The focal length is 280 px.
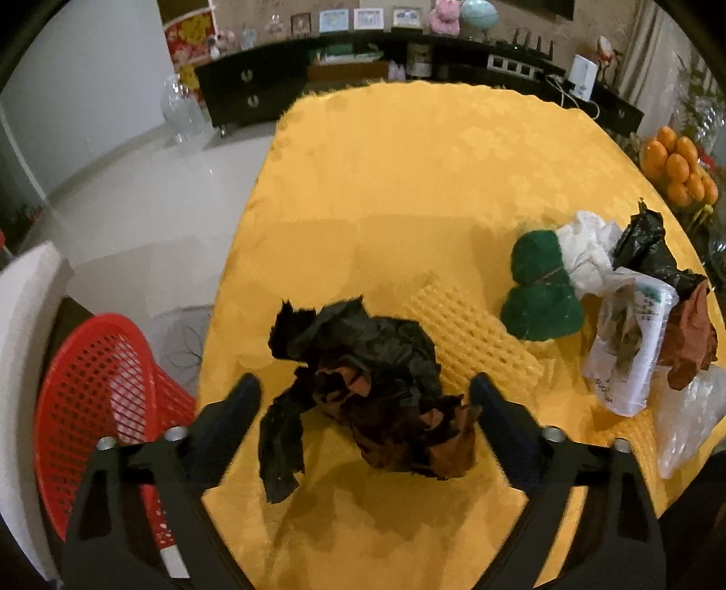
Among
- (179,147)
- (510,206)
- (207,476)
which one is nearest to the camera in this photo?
(207,476)

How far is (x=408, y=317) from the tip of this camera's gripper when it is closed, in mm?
40

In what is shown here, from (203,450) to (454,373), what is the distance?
0.110 m

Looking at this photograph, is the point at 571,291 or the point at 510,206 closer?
the point at 571,291

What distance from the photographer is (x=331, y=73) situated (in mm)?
923

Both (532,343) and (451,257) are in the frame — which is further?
(451,257)

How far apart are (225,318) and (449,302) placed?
0.133 meters

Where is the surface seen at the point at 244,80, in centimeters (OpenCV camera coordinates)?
(-52.4, -97.4, 86.1)

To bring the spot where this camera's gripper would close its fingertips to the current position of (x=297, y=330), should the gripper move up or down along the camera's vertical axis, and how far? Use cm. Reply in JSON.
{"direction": "up", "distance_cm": 2.5}

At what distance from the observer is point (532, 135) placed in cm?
28.7

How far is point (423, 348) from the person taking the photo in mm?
110

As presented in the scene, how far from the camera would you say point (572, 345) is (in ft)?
0.463

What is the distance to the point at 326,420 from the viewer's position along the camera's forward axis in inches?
5.05

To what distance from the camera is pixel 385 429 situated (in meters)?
0.092

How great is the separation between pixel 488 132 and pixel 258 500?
1.354ft

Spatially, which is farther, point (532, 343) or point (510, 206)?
point (510, 206)

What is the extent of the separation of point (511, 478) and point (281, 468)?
0.078 m

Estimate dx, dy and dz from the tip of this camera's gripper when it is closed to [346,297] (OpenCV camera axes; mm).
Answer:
(-9, -37, 33)

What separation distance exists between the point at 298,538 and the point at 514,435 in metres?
0.110

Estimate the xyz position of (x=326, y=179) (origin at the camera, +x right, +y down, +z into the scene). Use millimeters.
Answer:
(-32, -105, 224)

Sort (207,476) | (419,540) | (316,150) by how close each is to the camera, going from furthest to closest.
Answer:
(316,150)
(419,540)
(207,476)

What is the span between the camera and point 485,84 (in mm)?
845

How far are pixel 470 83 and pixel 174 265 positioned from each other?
1319 mm

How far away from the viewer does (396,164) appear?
0.234 meters

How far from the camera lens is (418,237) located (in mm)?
187

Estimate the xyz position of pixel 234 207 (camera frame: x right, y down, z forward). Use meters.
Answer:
(-0.421, -0.310, 0.812)

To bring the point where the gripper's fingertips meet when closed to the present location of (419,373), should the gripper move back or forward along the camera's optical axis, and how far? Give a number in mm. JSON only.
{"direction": "back", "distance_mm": 32}
